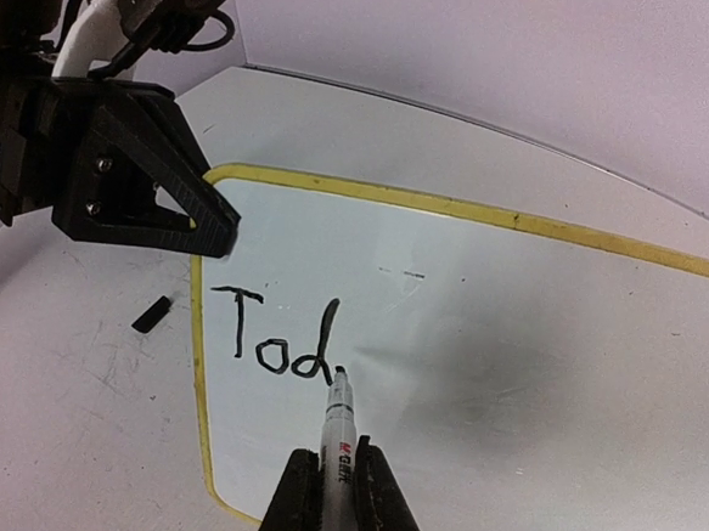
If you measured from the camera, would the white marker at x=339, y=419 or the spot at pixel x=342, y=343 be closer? The white marker at x=339, y=419
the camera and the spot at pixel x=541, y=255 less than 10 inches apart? Yes
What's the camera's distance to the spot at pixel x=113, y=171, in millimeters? 155 millimeters
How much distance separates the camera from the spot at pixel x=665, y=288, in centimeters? 12 centimeters
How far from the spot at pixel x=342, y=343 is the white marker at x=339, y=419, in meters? 0.05 meters
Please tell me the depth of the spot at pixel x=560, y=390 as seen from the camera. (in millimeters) 138 millimeters
